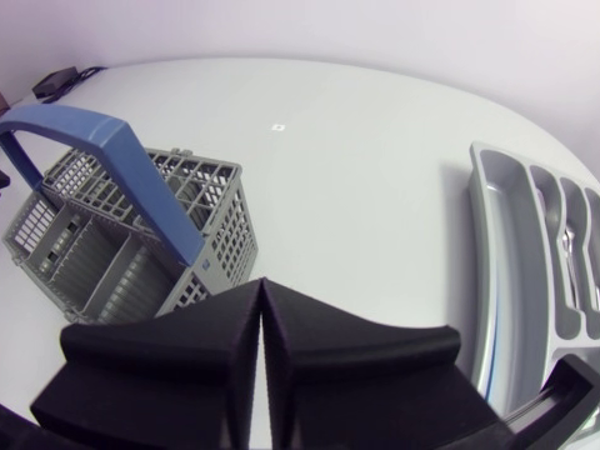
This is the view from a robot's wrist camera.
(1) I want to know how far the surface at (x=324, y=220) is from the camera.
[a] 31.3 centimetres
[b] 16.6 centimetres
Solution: a
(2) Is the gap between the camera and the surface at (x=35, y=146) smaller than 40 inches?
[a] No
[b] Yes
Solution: b
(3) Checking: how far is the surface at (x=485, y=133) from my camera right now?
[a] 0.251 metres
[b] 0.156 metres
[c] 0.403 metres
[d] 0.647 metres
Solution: c
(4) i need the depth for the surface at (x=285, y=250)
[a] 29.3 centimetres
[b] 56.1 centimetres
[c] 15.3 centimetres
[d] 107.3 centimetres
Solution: a
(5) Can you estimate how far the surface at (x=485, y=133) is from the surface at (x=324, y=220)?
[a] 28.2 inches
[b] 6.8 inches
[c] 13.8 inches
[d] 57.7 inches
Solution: c
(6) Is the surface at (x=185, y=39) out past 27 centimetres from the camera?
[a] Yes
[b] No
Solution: a
